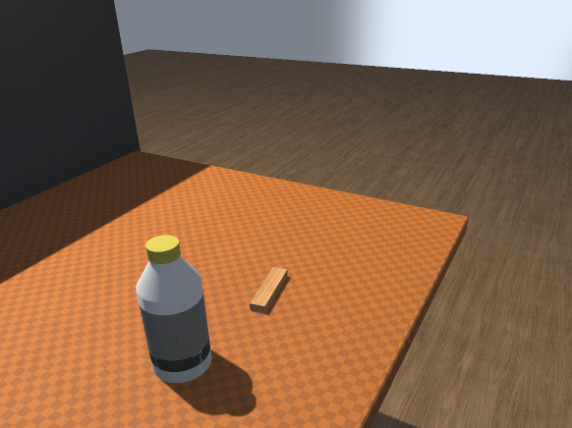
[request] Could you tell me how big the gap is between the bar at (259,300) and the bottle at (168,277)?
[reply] 7.5 centimeters
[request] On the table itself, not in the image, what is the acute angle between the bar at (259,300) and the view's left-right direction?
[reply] 71 deg
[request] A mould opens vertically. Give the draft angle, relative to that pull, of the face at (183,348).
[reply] 0 deg
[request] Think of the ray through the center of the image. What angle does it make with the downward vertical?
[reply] 63 deg
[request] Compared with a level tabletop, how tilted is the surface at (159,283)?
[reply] 58 deg
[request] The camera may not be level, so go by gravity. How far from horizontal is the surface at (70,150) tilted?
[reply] 90 deg
